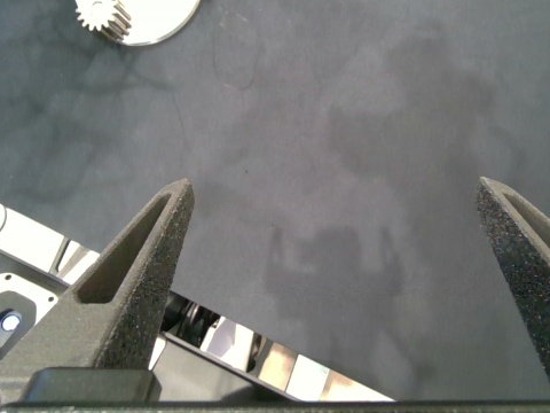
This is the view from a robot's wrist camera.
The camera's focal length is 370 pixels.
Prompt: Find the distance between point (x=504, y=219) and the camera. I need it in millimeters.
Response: 103 millimeters.

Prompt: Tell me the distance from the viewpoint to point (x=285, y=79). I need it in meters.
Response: 0.369 meters.

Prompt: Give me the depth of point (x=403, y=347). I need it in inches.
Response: 13.5 inches.

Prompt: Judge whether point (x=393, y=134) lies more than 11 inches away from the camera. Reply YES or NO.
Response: YES.

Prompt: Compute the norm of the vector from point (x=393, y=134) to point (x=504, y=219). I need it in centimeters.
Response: 26.4 centimeters.

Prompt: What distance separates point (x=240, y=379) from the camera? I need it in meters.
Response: 0.405 meters.

